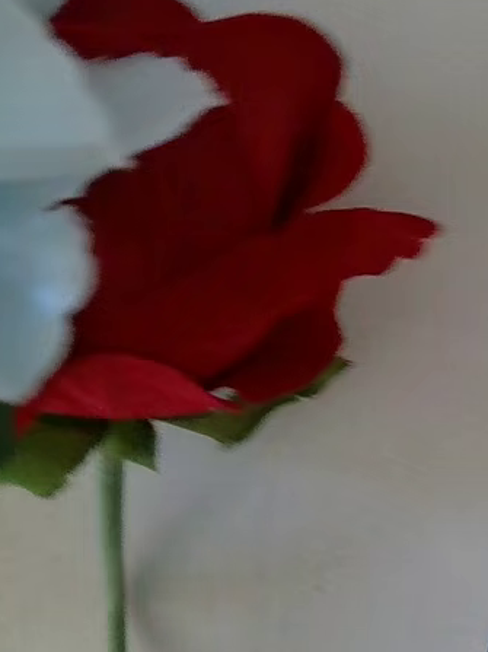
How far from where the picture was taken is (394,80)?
0.12m

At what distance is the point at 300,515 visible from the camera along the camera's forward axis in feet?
0.43

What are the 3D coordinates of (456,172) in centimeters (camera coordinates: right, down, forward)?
(4.4, -3.2, 12.4)

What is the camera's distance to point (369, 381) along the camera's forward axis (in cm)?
12.8

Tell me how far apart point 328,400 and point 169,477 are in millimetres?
41

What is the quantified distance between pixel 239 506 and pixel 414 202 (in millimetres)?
78

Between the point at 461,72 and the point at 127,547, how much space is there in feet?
0.42

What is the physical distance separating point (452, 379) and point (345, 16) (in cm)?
8.0

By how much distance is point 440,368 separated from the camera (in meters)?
0.13

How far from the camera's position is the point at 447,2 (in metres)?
0.12

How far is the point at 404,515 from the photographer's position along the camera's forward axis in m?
0.13

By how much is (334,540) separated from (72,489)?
6.4 cm

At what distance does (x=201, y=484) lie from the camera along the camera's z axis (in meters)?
0.13

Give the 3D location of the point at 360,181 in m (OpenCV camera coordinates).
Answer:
(0.025, -0.031, 0.125)

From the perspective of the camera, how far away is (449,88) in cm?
12.3

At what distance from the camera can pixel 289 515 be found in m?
0.13

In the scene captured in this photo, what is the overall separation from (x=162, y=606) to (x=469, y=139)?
127 millimetres

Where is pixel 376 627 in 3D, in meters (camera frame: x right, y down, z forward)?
(0.031, 0.071, 0.132)
